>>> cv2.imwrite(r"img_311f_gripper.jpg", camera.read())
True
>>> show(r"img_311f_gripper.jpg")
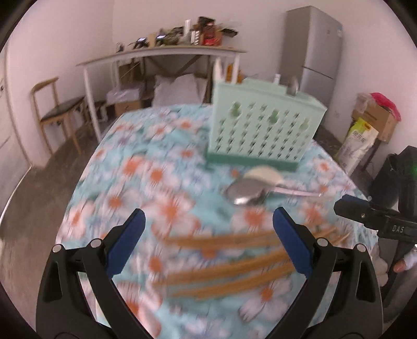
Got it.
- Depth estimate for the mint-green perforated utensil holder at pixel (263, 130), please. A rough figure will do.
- Looks like 9 inches.
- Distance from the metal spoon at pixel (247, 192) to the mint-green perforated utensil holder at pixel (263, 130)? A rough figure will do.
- The distance is about 4 inches.
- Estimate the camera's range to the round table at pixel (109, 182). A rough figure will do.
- Estimated at 8 inches.
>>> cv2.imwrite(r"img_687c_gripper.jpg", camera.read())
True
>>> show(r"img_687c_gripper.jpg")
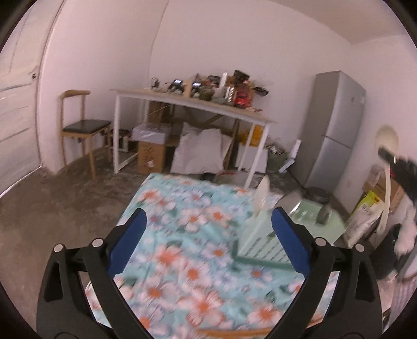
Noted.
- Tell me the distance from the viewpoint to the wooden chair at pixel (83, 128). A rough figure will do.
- It's roughly 37 inches from the lens.
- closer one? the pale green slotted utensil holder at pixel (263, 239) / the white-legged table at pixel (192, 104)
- It looks like the pale green slotted utensil holder is nearer.
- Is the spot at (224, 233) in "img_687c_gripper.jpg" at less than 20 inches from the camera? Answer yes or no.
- yes
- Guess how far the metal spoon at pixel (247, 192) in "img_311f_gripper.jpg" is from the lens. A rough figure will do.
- About 9 inches from the camera.
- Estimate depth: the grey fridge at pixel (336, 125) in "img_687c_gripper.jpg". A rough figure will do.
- Close to 57 inches.
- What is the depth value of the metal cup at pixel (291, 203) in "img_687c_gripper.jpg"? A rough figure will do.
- 8 inches or so.
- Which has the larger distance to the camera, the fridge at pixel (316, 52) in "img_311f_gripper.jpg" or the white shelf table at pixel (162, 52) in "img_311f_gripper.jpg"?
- The fridge, by depth.
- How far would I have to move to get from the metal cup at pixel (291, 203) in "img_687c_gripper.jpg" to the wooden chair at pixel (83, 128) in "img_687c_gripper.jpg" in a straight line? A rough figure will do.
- Somewhere around 54 inches.
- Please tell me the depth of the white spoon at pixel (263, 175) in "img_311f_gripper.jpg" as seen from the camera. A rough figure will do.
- Around 9 inches.
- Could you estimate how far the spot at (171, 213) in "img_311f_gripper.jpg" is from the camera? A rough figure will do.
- The spot at (171, 213) in "img_311f_gripper.jpg" sits about 7 inches away.
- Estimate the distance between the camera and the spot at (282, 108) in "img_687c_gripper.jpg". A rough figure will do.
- About 80 inches.
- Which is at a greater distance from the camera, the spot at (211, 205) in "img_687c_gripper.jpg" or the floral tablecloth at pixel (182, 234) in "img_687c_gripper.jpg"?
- That's the spot at (211, 205) in "img_687c_gripper.jpg".
